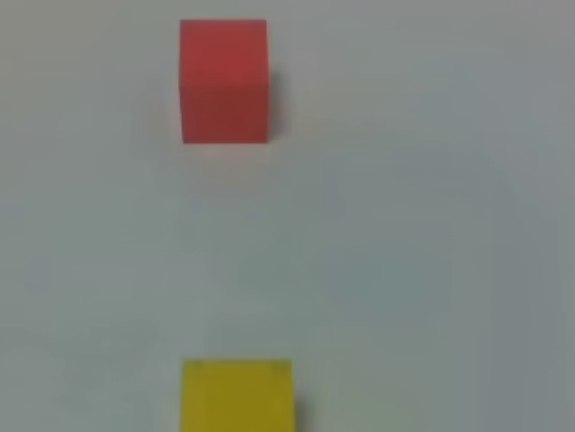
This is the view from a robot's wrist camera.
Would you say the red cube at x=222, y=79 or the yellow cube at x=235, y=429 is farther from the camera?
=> The red cube
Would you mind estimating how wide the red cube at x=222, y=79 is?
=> Around 3.9 centimetres
